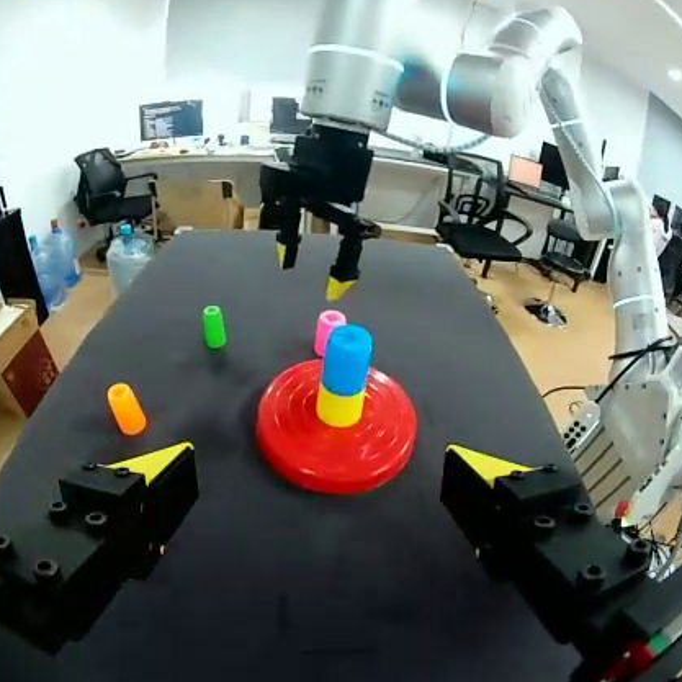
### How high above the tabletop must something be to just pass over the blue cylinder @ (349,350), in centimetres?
approximately 12.6 centimeters

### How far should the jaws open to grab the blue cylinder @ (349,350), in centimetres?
approximately 4.3 centimeters

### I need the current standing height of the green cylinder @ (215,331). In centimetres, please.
approximately 5.7 centimeters

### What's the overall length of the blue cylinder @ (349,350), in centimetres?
approximately 6.5 centimeters

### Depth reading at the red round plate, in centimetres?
approximately 31.1 centimeters

